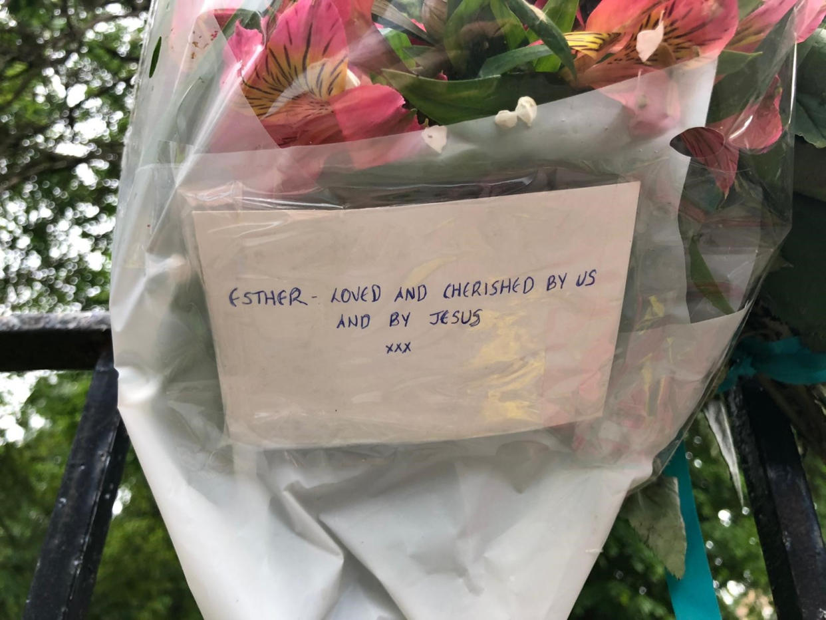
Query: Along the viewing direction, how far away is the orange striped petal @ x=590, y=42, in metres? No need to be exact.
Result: 0.25 m
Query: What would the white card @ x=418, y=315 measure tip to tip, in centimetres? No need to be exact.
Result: 12 cm
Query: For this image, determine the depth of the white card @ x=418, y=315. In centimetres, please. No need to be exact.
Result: 28 cm
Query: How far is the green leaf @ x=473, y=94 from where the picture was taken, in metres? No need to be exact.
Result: 0.26 m
